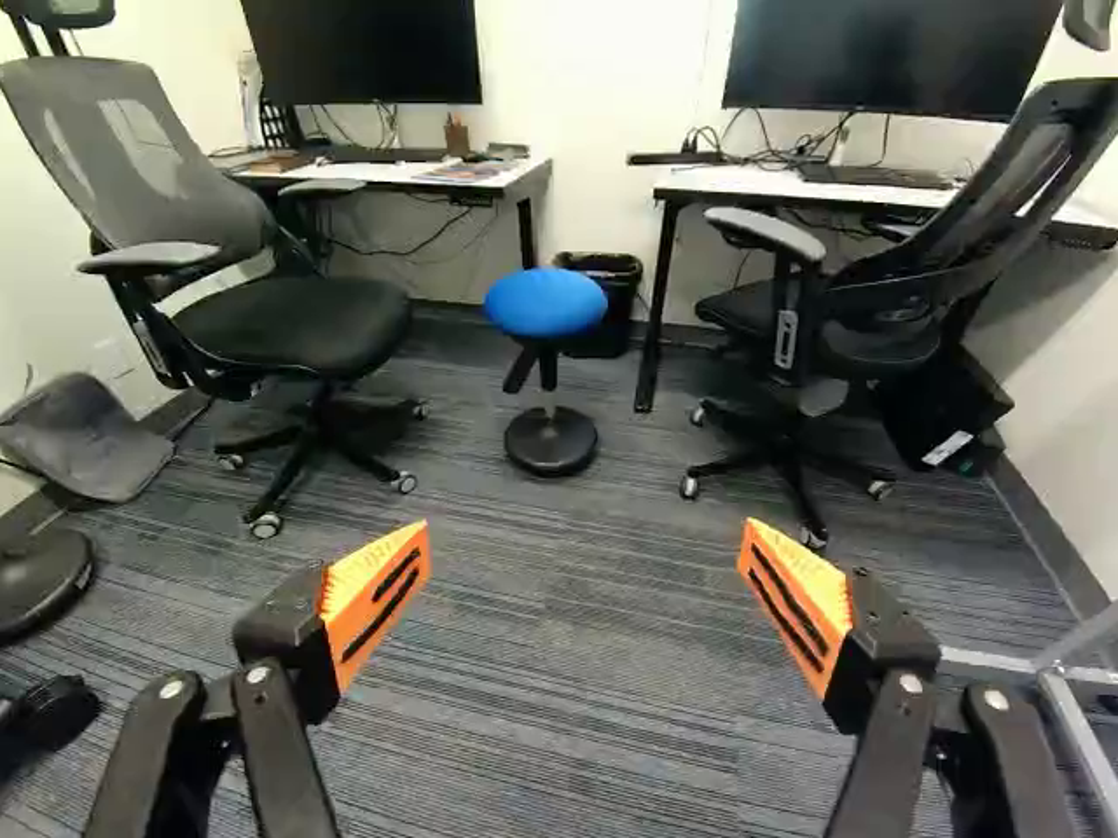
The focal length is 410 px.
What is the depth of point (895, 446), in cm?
150.8
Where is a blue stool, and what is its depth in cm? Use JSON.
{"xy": [542, 306], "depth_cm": 101.6}
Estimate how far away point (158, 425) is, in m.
1.524
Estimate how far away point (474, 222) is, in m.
1.906
